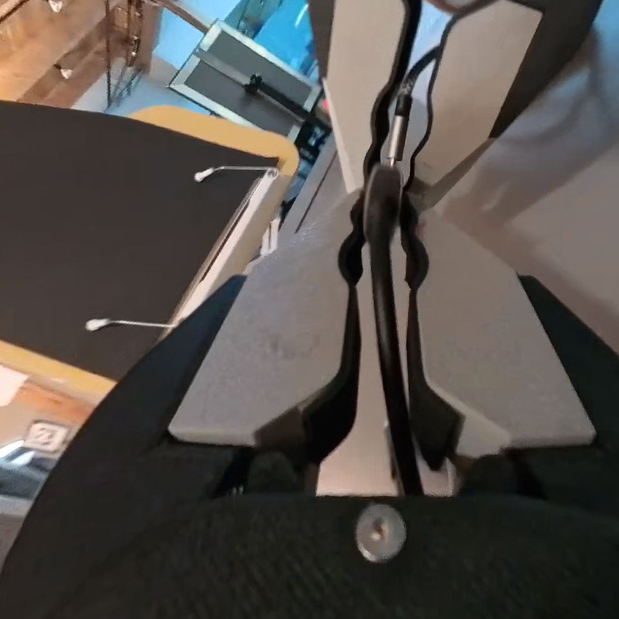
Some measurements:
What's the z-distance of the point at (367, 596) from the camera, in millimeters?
50 millimeters

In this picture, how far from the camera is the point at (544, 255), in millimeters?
167 millimeters

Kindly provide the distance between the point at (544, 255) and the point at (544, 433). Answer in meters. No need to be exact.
0.13 meters

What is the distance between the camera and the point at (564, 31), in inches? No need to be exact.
4 inches

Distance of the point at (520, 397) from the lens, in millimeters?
68 millimeters

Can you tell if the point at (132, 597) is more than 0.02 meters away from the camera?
yes

